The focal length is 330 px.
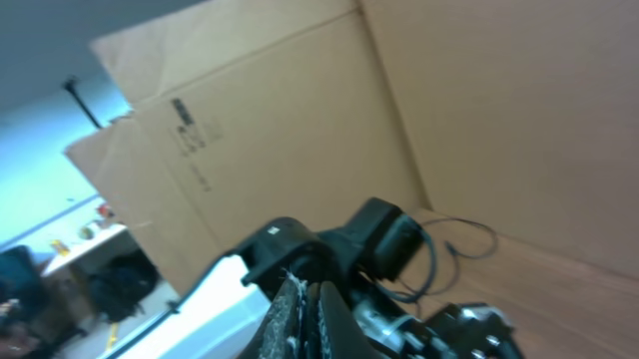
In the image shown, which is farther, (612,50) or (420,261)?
(420,261)

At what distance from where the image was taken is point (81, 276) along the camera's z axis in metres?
3.321

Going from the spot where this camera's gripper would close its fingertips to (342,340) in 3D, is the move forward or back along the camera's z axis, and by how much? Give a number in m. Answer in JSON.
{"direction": "back", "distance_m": 0.033}

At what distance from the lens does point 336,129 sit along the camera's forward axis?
977 millimetres

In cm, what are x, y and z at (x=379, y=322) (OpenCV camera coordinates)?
(5.2, 11.9, 26.6)

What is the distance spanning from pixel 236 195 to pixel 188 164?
15.3cm

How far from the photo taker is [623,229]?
1.894ft

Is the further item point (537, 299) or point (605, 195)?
point (537, 299)

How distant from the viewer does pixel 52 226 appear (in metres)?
3.391

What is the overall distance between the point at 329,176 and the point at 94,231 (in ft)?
11.712

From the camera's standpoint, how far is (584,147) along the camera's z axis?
0.560 m

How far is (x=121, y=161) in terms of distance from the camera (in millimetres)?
790

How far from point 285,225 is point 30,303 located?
378.3cm

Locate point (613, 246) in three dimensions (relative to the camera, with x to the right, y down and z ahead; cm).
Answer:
(56.3, 13.0, 60.8)

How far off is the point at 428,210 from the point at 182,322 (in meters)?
0.962

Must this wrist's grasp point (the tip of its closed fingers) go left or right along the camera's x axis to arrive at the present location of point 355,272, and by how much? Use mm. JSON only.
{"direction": "right", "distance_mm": 37}

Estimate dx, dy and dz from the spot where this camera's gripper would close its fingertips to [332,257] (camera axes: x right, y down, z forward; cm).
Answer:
(1.4, 3.0, 17.0)

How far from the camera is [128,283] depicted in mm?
3167

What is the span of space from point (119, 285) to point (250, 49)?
125.80 inches

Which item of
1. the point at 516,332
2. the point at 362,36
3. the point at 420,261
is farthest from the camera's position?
the point at 362,36

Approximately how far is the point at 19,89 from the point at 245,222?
3.443m

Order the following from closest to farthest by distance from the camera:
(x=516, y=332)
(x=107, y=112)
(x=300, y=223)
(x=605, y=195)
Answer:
(x=300, y=223)
(x=605, y=195)
(x=516, y=332)
(x=107, y=112)

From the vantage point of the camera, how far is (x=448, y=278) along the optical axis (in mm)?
796

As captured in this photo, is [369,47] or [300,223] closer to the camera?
[300,223]

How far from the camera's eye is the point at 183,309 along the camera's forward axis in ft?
0.835

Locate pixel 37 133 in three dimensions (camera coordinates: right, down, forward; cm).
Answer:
(-276.8, -44.7, 317.9)

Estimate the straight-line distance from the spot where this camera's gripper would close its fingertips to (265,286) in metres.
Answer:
0.162
